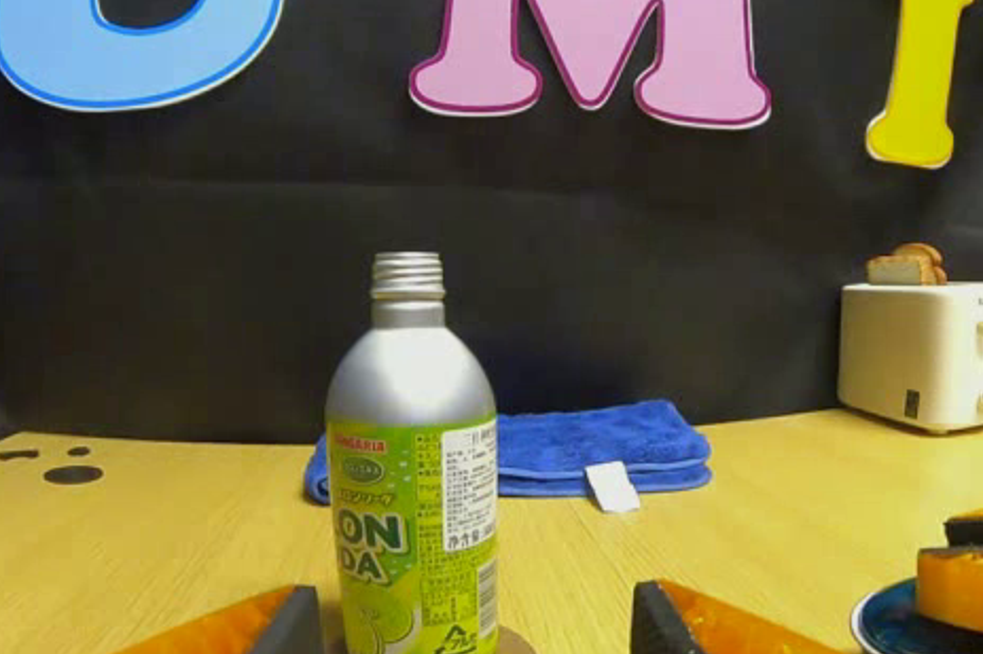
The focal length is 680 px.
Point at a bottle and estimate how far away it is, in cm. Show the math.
Location: (407, 390)
Edge pixels: (329, 478), (496, 472)
Apparent span = √((496 − 329)² + (478 − 472)²) = 167 px
True span ≈ 5.9 cm
Depth = focal length × true span / apparent span = 680 × 5.9 / 167 = 24.0 cm
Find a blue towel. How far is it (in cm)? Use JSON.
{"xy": [642, 437], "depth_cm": 53.7}
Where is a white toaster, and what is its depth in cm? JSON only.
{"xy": [926, 337], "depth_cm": 57.9}
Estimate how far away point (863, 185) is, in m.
0.689
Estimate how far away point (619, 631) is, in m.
0.280
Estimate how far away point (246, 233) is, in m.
0.586
